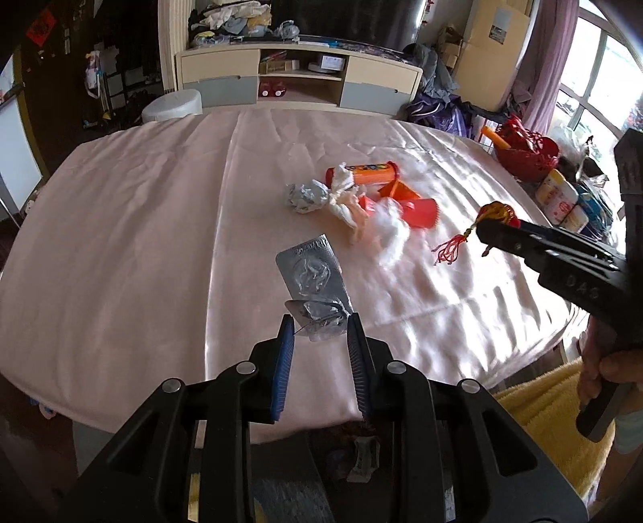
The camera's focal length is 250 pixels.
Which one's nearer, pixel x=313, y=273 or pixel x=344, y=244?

That would be pixel x=313, y=273.

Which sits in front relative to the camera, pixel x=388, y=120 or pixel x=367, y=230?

Pixel x=367, y=230 is the nearer one.

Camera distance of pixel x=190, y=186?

0.262 metres, roughly.

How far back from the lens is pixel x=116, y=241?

The depth is 0.200 metres.

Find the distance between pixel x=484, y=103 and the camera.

Pixel x=484, y=103 sits about 1.276 metres away.

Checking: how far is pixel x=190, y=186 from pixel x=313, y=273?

Roughly 0.219 metres.

